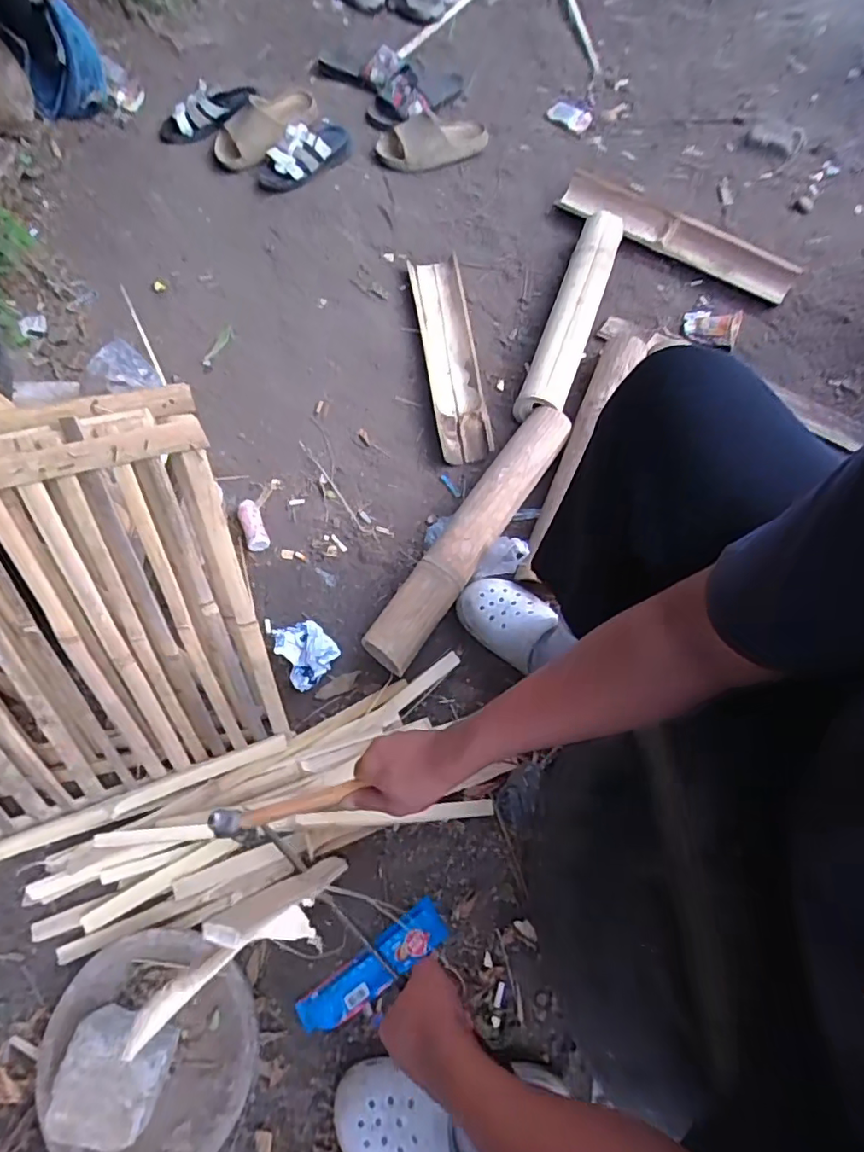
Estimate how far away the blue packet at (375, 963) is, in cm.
73.0
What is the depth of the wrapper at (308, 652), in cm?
88.6
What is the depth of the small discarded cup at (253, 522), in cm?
98.5
